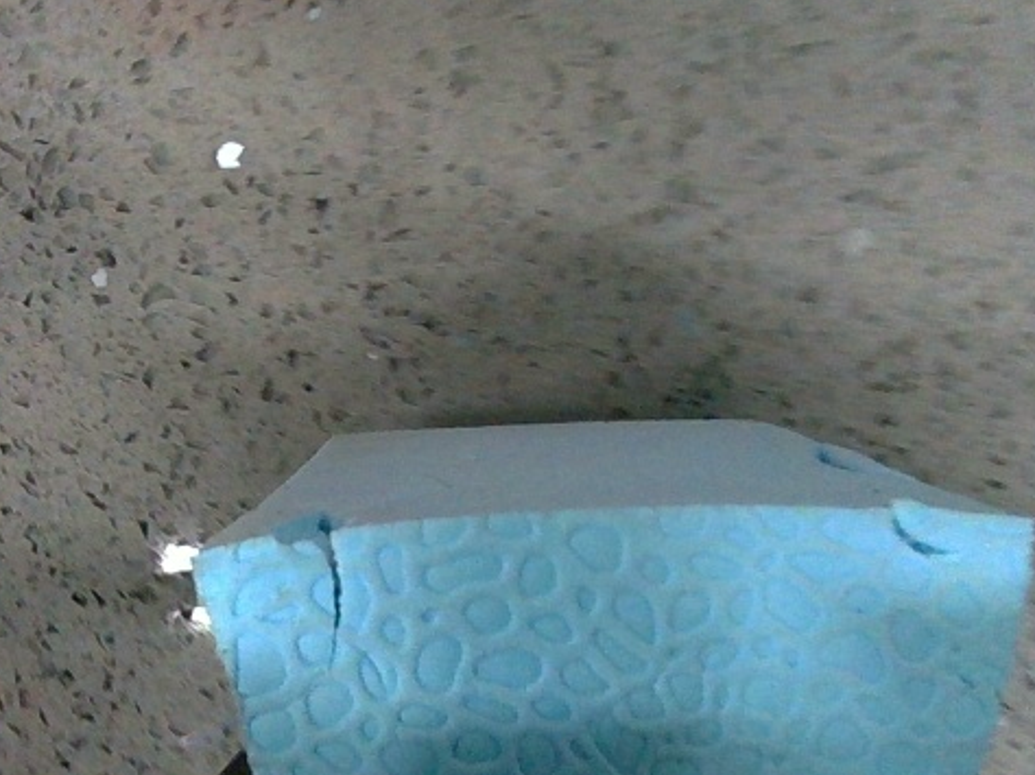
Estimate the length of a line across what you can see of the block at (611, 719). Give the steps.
True size ≈ 5.6 cm
Endpoints: (243, 719), (996, 719)
Size in the image = 996 − 243 = 753 px
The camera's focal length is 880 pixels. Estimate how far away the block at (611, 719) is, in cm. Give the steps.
Depth = focal length × true size / size in the image = 880 × 5.6 / 753 = 6.5 cm
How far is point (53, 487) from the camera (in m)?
0.13
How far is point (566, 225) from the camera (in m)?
0.13
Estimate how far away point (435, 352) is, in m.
0.13
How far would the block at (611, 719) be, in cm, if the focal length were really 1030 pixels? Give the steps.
Depth = focal length × true size / size in the image = 1030 × 5.6 / 753 = 7.7 cm
